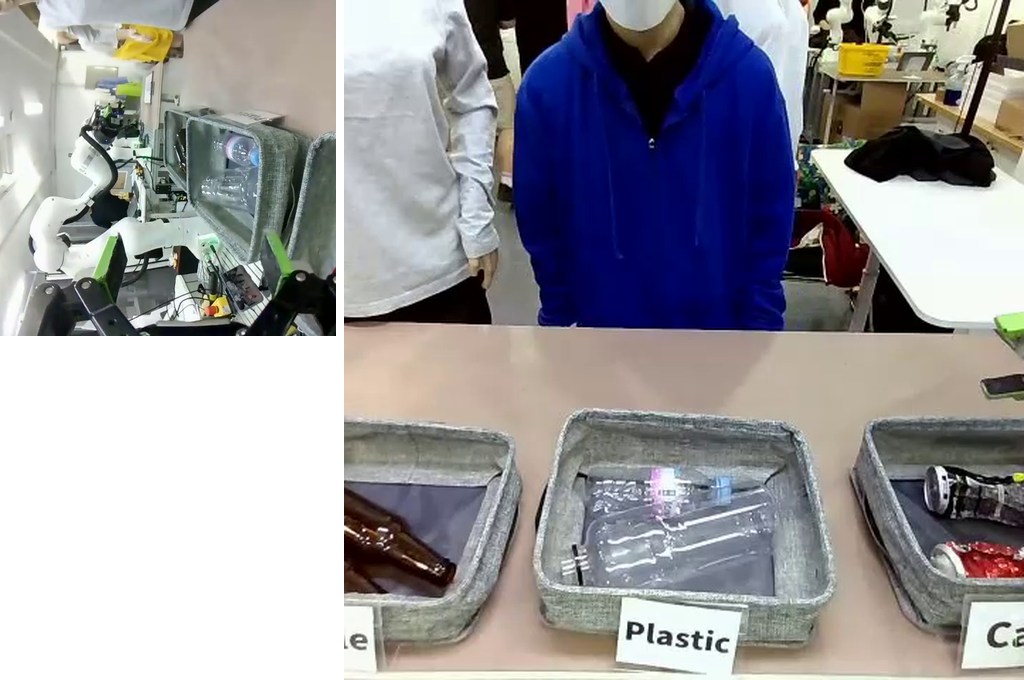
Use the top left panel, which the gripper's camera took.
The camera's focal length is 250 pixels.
[request] What distance separates the basket at x=333, y=182 from the camera?
[reply] ~0.26 metres.
[request] Find the distance between pixel x=1, y=154 and the camera.
[reply] ~2.73 metres.
[request] I'd like to know which is nearer the camera: pixel x=232, y=236 or pixel x=5, y=211.
[reply] Pixel x=232, y=236.
[request] Work out whether pixel x=315, y=36 or pixel x=141, y=182 is the more distant one.
[reply] Pixel x=141, y=182.
[request] Of the two, pixel x=266, y=76 and pixel x=41, y=33, which one is farther back?
[reply] Pixel x=41, y=33.
[request] What is the distance between pixel x=266, y=76 and pixel x=232, y=236, measured point to point?
[reply] ~0.32 metres.
